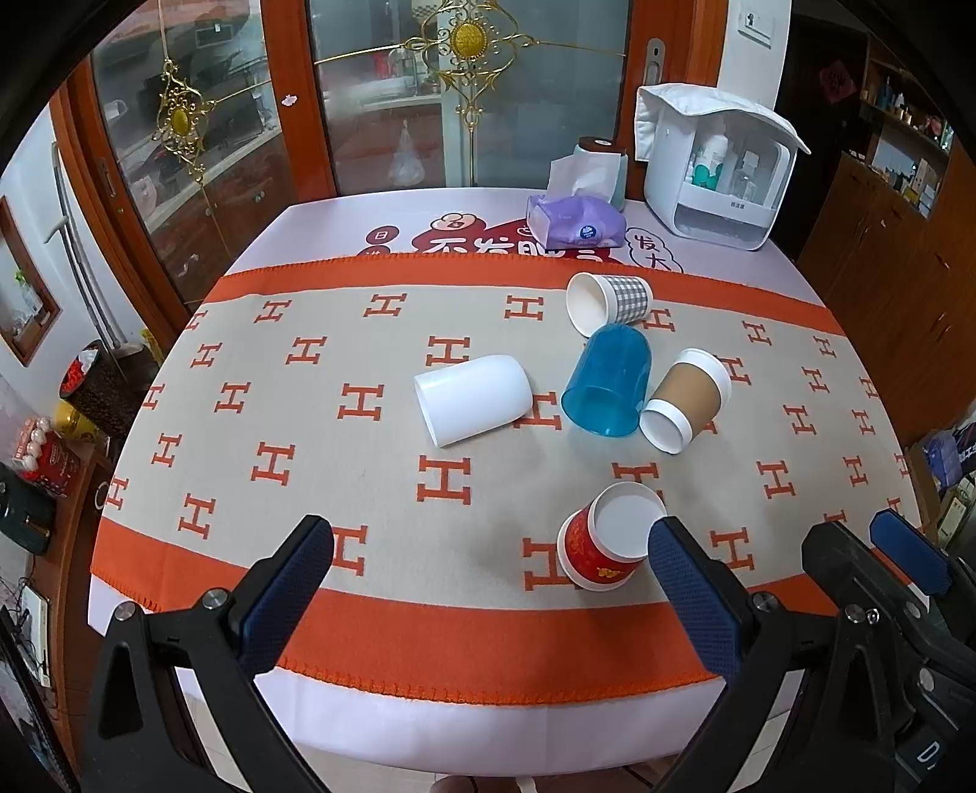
[request] If a person carried the blue plastic cup @ (604, 394) to the purple tissue pack @ (574, 221), would they be moving it farther from the camera or closer to the camera?
(a) closer
(b) farther
[reply] (b) farther
[request] Judging by the image, which way, down or up, should the white cup @ (479, 394) go to reach the purple tissue pack @ (574, 221)?
(a) down
(b) up
[reply] (b) up
[request] Is the white cup @ (479, 394) less broad than 4.2 cm?
(a) Yes
(b) No
[reply] (b) No
[request] in the picture, is the purple tissue pack @ (574, 221) down or up relative to the blue plastic cup @ (604, 394)?
(a) down
(b) up
[reply] (b) up
[request] If the robot picked up the purple tissue pack @ (574, 221) and set it down at the white cup @ (479, 394), would the object move farther from the camera or closer to the camera?
(a) closer
(b) farther
[reply] (a) closer
